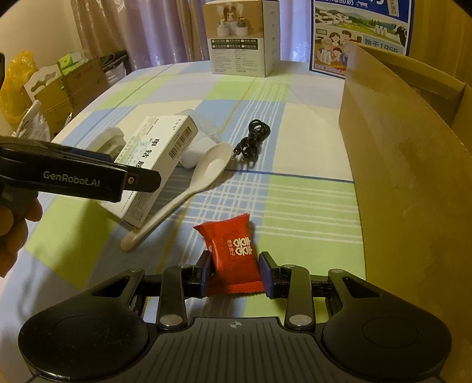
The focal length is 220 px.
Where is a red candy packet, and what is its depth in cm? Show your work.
Position in the image: (233, 253)
Endpoints: (221, 220), (235, 293)
Size in pixels = √((235 − 221)² + (293 − 220)²) = 74 px
True size ≈ 4.9 cm
Distance from the camera = focal length × true size ÷ size in pixels = 220 × 4.9 ÷ 74 = 14.6 cm
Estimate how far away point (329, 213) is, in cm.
19.5
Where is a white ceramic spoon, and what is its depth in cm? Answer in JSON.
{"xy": [189, 188], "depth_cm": 22.4}
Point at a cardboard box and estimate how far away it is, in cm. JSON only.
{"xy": [413, 165], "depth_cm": 8.9}
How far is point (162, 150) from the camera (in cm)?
18.8
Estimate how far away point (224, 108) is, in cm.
33.3
